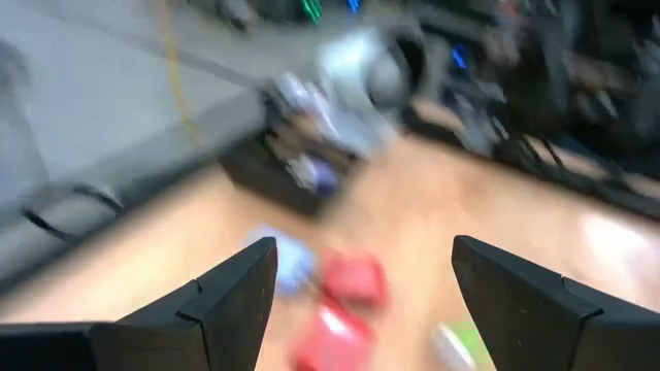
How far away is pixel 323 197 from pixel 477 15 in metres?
0.892

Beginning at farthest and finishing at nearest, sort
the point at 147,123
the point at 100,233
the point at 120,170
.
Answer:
1. the point at 147,123
2. the point at 120,170
3. the point at 100,233

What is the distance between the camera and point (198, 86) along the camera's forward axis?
8.823ft

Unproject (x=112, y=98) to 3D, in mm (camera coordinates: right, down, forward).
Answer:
(-1513, -626, 2276)

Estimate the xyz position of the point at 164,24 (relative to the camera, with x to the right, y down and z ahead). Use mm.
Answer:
(-1929, -1894, 3792)

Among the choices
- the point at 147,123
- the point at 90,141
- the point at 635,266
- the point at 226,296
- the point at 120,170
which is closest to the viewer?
the point at 226,296

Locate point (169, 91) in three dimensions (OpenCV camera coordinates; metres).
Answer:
(-1.242, -0.748, 2.527)

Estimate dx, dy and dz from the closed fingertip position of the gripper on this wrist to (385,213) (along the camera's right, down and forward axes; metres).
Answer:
(0.057, 0.012, 0.318)

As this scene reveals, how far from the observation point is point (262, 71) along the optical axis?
3.219 m

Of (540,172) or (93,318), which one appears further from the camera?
(540,172)

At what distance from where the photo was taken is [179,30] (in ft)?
12.105

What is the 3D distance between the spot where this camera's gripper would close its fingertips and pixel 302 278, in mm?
216

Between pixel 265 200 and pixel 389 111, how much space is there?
215 mm

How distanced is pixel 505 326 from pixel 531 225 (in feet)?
1.495

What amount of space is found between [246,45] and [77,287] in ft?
13.007

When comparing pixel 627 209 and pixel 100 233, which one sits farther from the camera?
pixel 627 209

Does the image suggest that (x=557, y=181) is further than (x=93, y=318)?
Yes

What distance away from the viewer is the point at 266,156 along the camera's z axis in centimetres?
47.5

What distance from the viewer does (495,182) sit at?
0.544m

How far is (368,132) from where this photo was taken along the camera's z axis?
52.7 centimetres

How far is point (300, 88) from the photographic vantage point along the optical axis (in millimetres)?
588

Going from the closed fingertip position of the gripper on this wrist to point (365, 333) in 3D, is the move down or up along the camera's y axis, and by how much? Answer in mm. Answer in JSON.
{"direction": "down", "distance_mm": 94}

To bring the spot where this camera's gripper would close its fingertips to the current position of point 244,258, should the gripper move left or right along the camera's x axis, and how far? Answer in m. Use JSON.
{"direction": "left", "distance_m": 0.033}

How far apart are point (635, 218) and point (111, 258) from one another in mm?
728

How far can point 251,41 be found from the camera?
390.1 cm

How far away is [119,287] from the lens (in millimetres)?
281

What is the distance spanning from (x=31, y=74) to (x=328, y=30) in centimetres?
359.9
